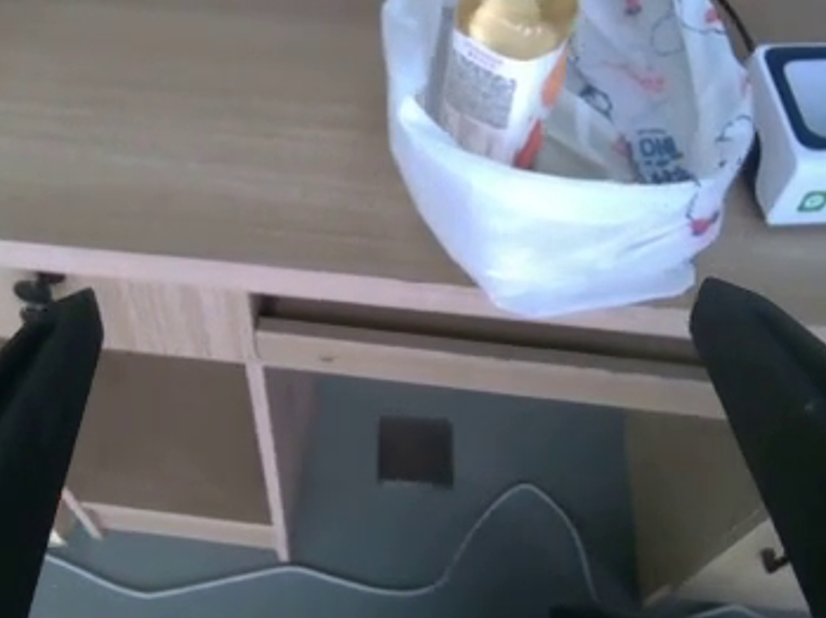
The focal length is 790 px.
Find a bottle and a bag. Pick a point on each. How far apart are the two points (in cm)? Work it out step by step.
Bottle: pixel (518, 8), depth: about 39.6 cm
Bag: pixel (574, 234), depth: about 38.9 cm
Difference in the image plane: about 11.9 cm
Depth difference = 39.6 - 38.9 = 0.7 cm
Straight-line distance = sqrt(difference in the image plane^2 + depth difference^2) = sqrt(11.9^2 + 0.7^2) = 11.9 cm
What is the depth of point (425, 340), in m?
0.559
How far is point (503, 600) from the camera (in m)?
1.023
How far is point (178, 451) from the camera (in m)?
1.009
